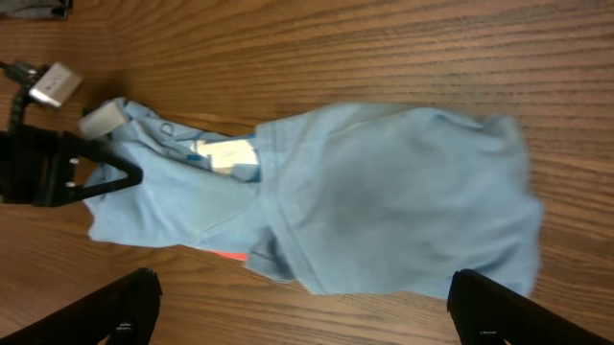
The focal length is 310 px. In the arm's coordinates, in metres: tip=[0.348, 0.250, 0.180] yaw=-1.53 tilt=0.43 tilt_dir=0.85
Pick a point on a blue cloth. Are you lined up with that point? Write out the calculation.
Blue cloth: at (390, 202)
Spot straight below the gripper: (370, 187)
Gap right in the image ≈ 0.017 m
Gap up in the image ≈ -0.012 m
Image right, in the arm's axes = (cos(yaw), sin(yaw)) = (cos(-1.53), sin(-1.53)) = (0.041, -0.999)
Image up, in the arm's axes = (-sin(yaw), cos(yaw)) = (0.999, 0.041)
Move = gap right × image right + gap up × image up = 0.017 × (0.041, -0.999) + (-0.012) × (0.999, 0.041) = (-0.011, -0.017) m
Goal = tip + move = (0.348, 0.250) + (-0.011, -0.017) = (0.337, 0.233) m
Distance to move = √((-0.011)² + (-0.017)²) = 0.02025 m
Lined up (within 0.02 m)? 0.02025 ≥ 0.02, so no
